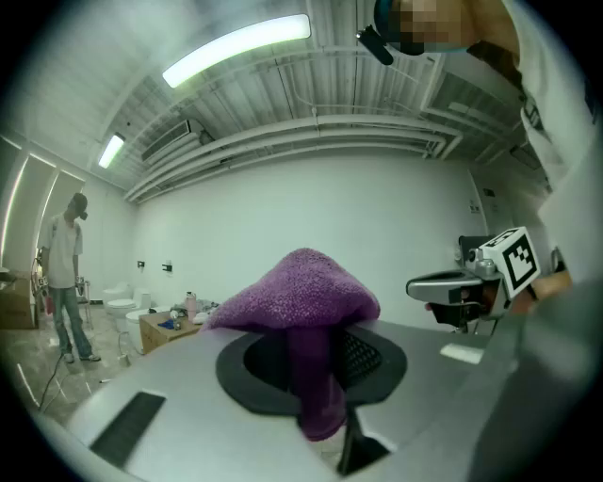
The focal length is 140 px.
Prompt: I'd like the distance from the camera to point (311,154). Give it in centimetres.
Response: 166.5 centimetres or so.

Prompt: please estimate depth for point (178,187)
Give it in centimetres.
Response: Somewhere near 211.7 centimetres.

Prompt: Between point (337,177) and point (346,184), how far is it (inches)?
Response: Around 5.1 inches, point to point.

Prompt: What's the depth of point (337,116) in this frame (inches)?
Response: Estimated at 44.1 inches.

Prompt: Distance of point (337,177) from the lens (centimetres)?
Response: That's 153.9 centimetres.

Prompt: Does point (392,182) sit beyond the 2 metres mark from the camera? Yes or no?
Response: No

